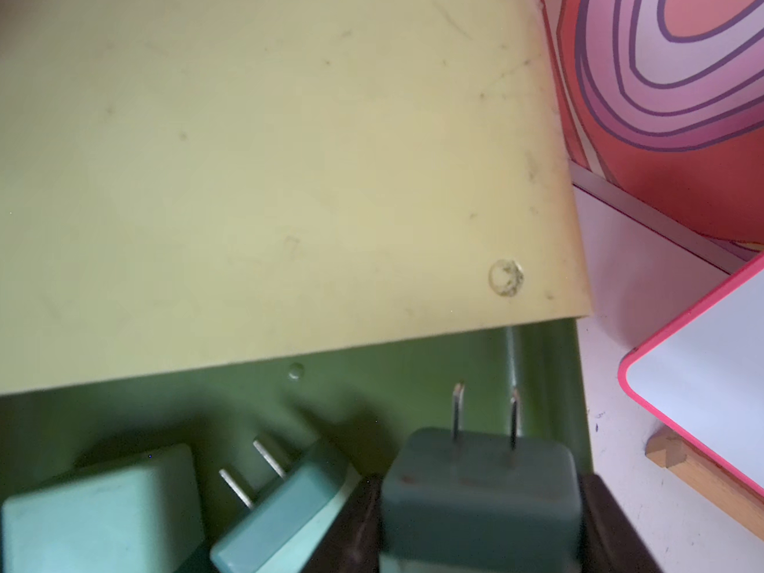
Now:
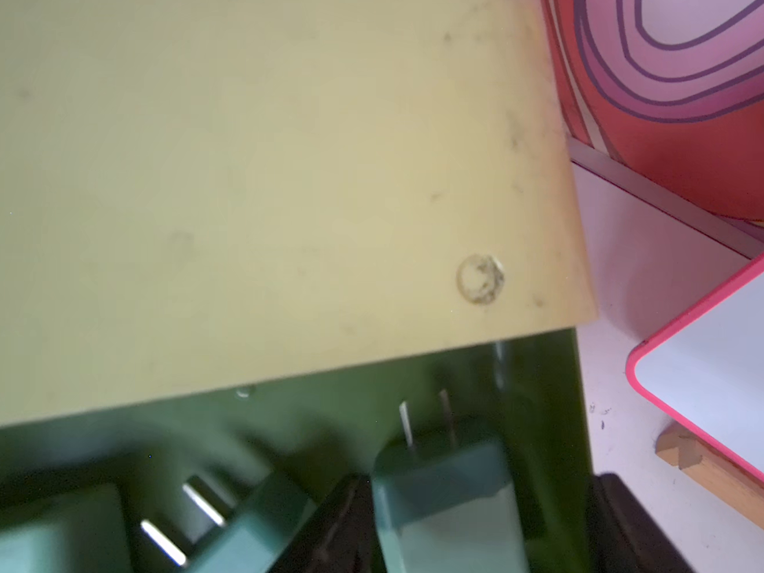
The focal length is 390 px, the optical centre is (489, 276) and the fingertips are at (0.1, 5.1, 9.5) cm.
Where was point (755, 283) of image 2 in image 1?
[730, 295]
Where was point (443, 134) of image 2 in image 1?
[474, 175]
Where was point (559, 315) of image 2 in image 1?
[565, 307]
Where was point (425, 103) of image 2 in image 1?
[461, 152]
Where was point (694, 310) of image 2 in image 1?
[680, 319]
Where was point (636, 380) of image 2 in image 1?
[628, 385]
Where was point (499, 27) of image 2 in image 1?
[520, 88]
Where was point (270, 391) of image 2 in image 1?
[318, 373]
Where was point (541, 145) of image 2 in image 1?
[552, 178]
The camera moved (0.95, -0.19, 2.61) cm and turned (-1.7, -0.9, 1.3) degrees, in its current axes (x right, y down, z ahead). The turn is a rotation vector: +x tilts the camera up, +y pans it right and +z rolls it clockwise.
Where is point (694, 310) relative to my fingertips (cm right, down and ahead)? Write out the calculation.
Same point in image 1: (680, 319)
Lens distortion: small
Corrected for the turn = (680, 319) rotated by (1.7, 0.9, -1.3) degrees = (688, 303)
Disparity in y = 303 − 310 = -7 px, too small to triangulate
Depth ≈ 21.7 cm
Right of the camera = (x − centre x) × depth / focal length = (694 − 489) × 21.7 / 390 = 11.4 cm
Down from the camera = (y − centre y) × depth / focal length = (310 − 276) × 21.7 / 390 = 1.9 cm
Offset = (right, down, depth) − fingertips = (11.4, 1.9, 21.7) − (0.1, 5.1, 9.5) = (11.3, -3.2, 12.2) cm
If I closed now, would that point be between the fingertips? no
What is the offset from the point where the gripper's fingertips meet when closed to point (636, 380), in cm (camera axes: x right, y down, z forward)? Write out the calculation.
Same point in image 1: (628, 385)
Lens distortion: small, but non-square pixels can throw off triangulation
Depth ≈ 25.6 cm
Right of the camera ≈ 9.7 cm
Down from the camera ≈ 6.4 cm
Offset = (right, down, depth) − fingertips = (9.7, 6.4, 25.6) − (0.1, 5.1, 9.5) = (9.6, 1.3, 16.1) cm
If I closed now, would that point be between the fingertips? no
